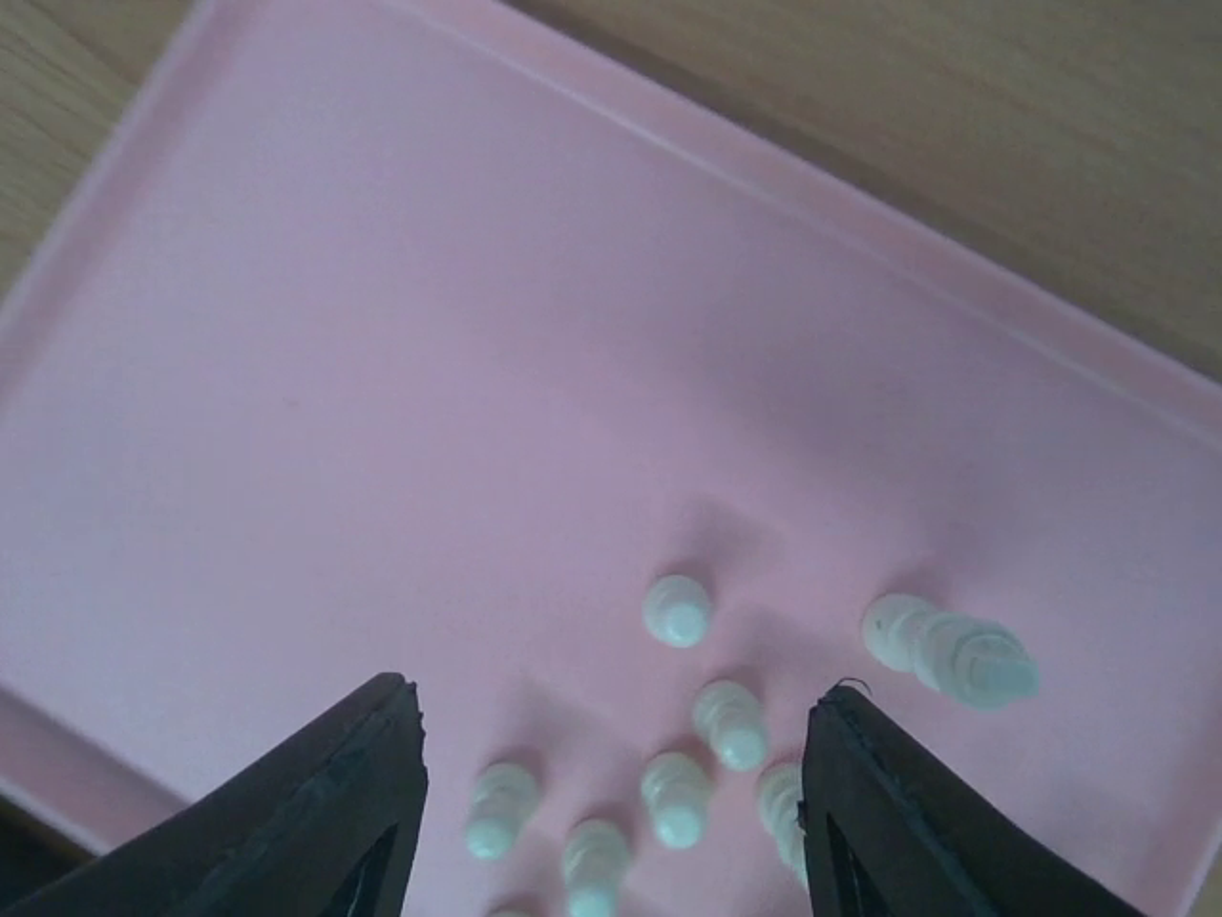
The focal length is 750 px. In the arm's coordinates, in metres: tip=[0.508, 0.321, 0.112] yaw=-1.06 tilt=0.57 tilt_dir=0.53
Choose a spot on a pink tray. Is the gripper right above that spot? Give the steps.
Pink tray: at (422, 333)
Where the gripper would land: (627, 641)
Offset right in the image ~ -0.052 m
Offset up in the image ~ 0.076 m
Image right, in the arm's axes = (cos(yaw), sin(yaw)) = (cos(-1.06), sin(-1.06)) = (0.489, -0.872)
Image up, in the arm's axes = (-sin(yaw), cos(yaw)) = (0.872, 0.489)
Move = offset right * image right + offset up * image up = -0.052 * (0.489, -0.872) + 0.076 * (0.872, 0.489) = (0.041, 0.083) m
Target = tip + move = (0.508, 0.321) + (0.041, 0.083) = (0.549, 0.404) m
Distance to move = sqrt(0.041**2 + 0.083**2) = 0.093 m
Lined up (within 0.02 m)? 0.093 >= 0.02, so no
